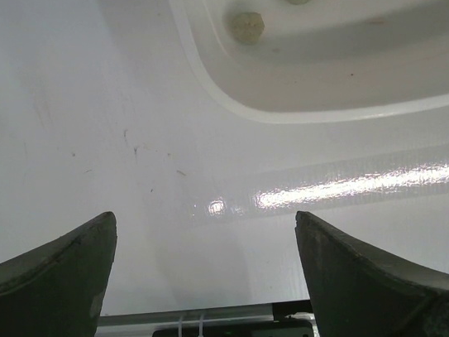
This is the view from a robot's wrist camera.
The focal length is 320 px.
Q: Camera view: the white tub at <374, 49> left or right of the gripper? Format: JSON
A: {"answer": "right"}
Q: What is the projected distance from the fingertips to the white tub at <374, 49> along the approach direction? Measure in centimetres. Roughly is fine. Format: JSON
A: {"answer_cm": 16}
